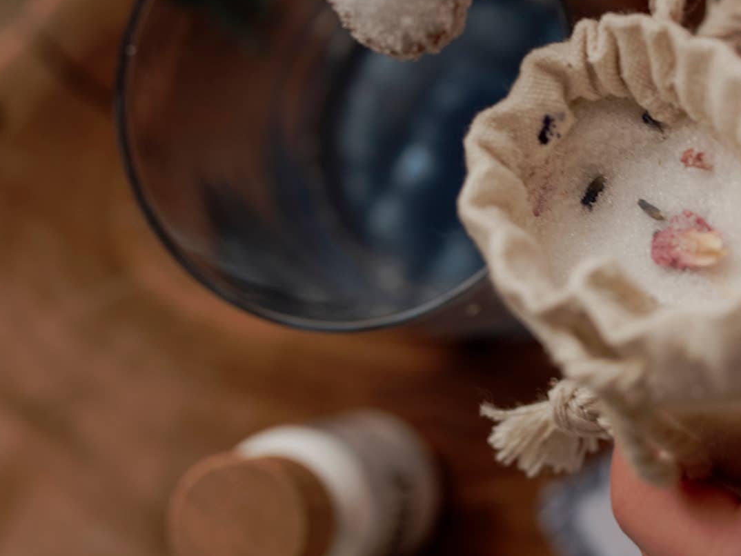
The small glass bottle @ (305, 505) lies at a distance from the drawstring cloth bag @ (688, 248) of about sixteen centimetres.
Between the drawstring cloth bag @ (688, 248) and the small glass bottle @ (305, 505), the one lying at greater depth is the small glass bottle.
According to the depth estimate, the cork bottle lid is thirty-five centimetres from the camera.
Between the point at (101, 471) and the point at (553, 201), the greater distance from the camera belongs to the point at (101, 471).
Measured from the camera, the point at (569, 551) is thirty-eight centimetres away.
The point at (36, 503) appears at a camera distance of forty centimetres.
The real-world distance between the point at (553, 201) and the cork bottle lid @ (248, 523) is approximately fifteen centimetres.
